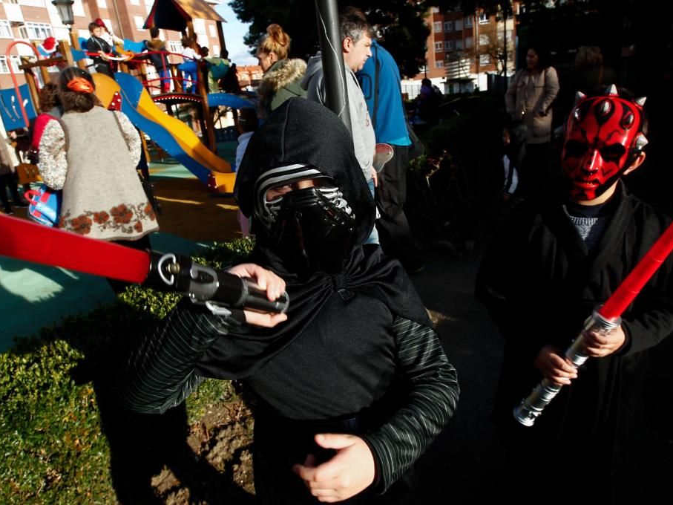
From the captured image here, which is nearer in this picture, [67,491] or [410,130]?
[67,491]

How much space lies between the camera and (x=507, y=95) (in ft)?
24.1

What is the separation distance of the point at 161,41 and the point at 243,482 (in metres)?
11.6

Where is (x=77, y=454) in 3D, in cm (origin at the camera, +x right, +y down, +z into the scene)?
(-127, 100, 230)

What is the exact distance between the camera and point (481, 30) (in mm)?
61054

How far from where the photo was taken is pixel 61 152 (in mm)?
3550

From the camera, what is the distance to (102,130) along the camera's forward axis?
364cm

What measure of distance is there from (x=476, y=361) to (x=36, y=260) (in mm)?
3578

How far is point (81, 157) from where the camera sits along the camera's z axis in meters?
3.58

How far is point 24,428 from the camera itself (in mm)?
2065

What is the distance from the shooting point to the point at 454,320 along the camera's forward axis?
432 cm

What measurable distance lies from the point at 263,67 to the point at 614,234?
13.7 ft

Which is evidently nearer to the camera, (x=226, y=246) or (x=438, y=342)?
(x=438, y=342)

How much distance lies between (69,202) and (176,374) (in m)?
2.97

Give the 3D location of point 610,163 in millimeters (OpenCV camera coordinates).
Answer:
(1018, -330, 1718)

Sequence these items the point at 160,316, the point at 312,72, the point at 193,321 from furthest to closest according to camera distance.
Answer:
1. the point at 312,72
2. the point at 160,316
3. the point at 193,321

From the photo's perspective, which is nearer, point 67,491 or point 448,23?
point 67,491

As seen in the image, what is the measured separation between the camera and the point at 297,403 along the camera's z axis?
1405mm

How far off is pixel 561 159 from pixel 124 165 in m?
3.32

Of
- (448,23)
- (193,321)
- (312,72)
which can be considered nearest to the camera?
(193,321)

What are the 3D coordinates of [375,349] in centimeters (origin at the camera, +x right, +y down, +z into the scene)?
(12, 30, 145)

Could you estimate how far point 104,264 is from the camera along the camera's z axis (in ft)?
2.32

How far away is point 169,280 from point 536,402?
1391 mm
